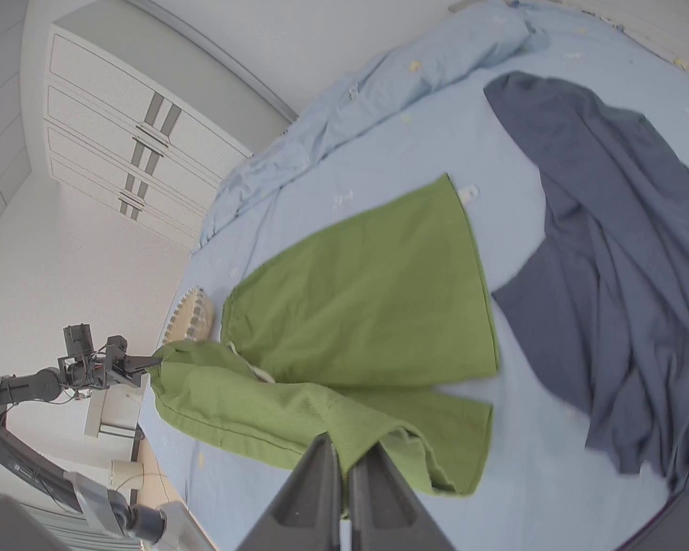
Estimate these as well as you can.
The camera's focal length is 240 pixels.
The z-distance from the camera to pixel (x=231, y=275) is 66.9 cm.
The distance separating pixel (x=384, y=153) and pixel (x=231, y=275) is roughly 51.1 cm.
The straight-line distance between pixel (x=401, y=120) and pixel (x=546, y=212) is 38.6 cm.
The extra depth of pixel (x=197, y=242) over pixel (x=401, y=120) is 72.0 cm.
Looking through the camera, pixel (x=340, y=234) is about 39.8 cm away.
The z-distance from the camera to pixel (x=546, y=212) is 21.1 cm.
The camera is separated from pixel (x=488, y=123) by 31.9 cm.
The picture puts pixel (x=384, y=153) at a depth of 45.4 cm.
